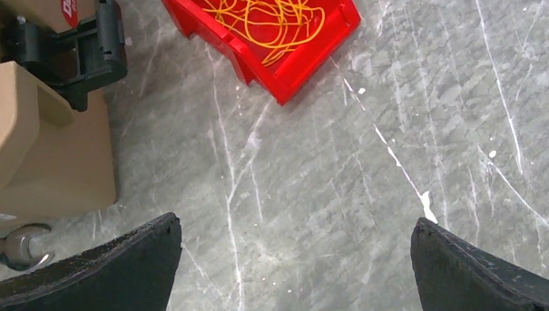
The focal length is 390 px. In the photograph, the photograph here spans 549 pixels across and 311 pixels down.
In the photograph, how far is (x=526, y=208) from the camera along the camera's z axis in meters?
0.342

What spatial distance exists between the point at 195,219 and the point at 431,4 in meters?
0.335

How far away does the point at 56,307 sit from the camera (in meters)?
0.079

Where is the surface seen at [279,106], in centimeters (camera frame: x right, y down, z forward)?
(0.6, -4.9, 40.4)

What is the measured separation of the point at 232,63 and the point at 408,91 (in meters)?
0.179

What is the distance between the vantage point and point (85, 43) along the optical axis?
0.295 m

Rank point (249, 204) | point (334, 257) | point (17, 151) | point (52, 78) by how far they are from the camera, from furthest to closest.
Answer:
point (249, 204)
point (334, 257)
point (52, 78)
point (17, 151)

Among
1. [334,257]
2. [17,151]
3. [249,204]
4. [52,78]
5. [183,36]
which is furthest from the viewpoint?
[183,36]

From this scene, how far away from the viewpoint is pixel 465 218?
347 mm

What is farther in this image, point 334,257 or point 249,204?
point 249,204

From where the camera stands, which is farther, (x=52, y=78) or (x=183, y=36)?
(x=183, y=36)

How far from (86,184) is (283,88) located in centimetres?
18.7

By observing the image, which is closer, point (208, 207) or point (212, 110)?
point (208, 207)

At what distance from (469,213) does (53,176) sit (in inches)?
13.61

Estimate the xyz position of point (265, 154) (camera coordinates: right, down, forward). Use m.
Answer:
(-0.008, 0.000, 0.390)

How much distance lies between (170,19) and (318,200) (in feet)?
0.854

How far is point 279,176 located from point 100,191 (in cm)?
16.0

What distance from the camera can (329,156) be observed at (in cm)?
38.1

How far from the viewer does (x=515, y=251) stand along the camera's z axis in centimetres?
33.2

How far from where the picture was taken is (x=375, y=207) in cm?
36.1

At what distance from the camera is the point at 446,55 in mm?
399

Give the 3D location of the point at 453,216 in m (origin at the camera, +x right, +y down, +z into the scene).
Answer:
(0.167, 0.057, 0.349)

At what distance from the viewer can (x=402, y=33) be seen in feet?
1.354
